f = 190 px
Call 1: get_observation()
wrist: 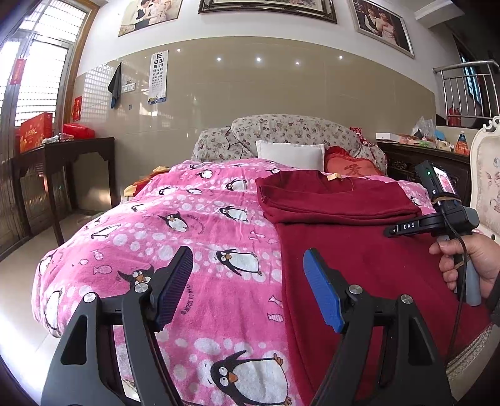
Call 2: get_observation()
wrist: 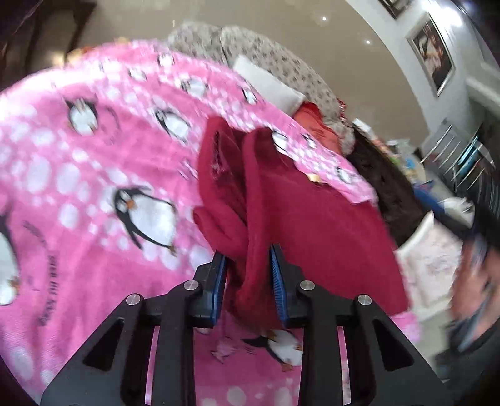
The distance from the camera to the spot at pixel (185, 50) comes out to 0.70 m.
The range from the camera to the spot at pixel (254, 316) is 0.11 m.
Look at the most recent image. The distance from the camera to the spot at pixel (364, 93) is 1.24 m.
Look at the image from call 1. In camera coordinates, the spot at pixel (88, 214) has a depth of 1.59 m.
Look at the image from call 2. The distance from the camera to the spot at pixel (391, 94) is 1.22 m.
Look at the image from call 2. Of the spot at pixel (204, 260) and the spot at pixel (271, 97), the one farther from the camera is the spot at pixel (271, 97).
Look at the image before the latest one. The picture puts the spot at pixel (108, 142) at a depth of 1.40 m.
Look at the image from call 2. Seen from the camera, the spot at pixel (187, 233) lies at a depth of 0.14 m.
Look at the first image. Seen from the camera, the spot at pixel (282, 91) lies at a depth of 1.35 m.
